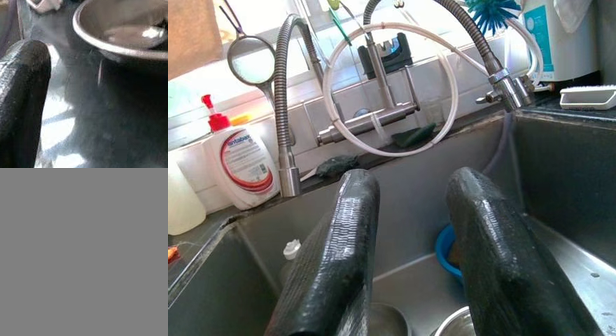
### From the camera's point of view, which is nearer: the surface at x=54, y=161 or the surface at x=85, y=15?
the surface at x=54, y=161

### Find the distance between the surface at x=67, y=70 and the camera.
23.0 centimeters

### Now determine: the surface at x=163, y=132 or the spoon @ x=139, y=34, which is farther from the camera?
the spoon @ x=139, y=34

### Can you tell how much farther the camera is from the surface at x=102, y=4 than from the surface at x=130, y=35?
3.7 centimeters

### The spoon @ x=139, y=34 is how far from the surface at x=54, y=161?
11.5 centimeters

### Distance of the surface at x=97, y=144 from the lens?
15.6 centimeters

